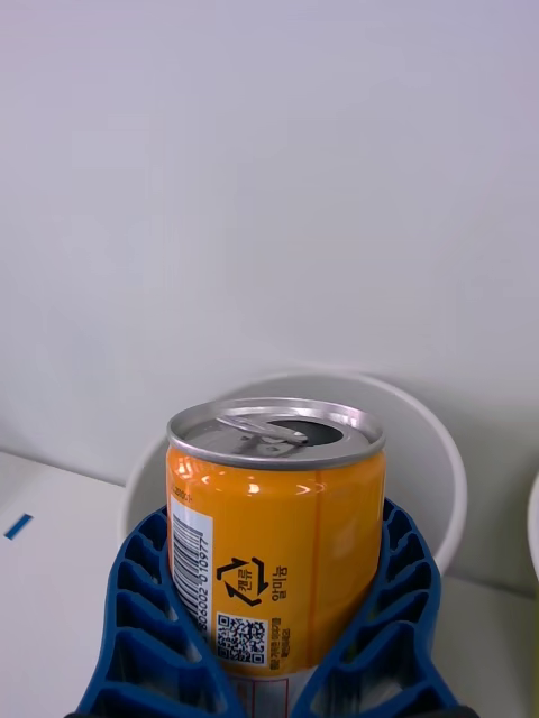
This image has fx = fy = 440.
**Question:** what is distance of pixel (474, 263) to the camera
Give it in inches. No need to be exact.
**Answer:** 10in

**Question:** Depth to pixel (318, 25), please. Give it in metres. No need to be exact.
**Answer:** 0.20m

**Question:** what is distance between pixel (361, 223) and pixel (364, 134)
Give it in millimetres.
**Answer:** 48mm

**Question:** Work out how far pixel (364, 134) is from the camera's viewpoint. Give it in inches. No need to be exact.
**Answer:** 9in

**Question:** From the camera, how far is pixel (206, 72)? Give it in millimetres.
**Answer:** 231mm

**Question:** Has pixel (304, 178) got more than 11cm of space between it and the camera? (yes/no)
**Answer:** yes

